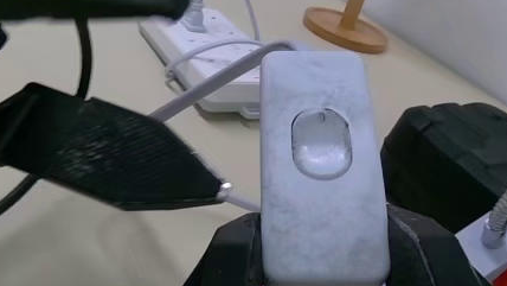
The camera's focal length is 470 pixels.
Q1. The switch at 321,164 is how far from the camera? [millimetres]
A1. The switch at 321,164 sits 93 millimetres from the camera.

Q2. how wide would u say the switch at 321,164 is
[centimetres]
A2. The span of the switch at 321,164 from edge to edge is 1.2 centimetres.

